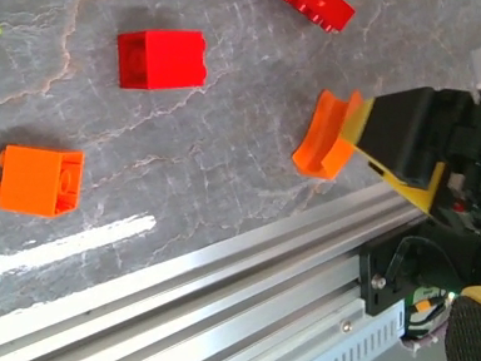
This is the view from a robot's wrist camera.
Along the gripper's forward direction, how far do the fingertips have left to the aluminium rail @ <224, 287>?
A. 9.0cm
B. 19.8cm
C. 43.4cm
B
Lateral shift needed to align the end effector with the aluminium rail @ <224, 287>, in centimeters?
0.9cm right
